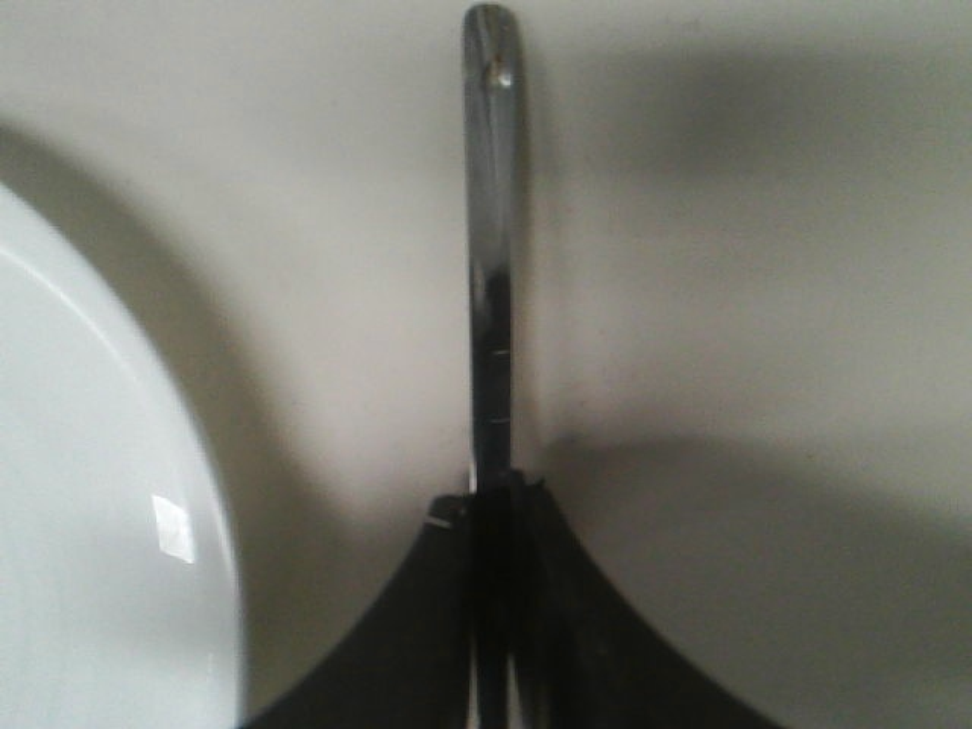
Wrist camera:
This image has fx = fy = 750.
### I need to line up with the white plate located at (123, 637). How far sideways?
Best guess: 6.2 centimeters left.

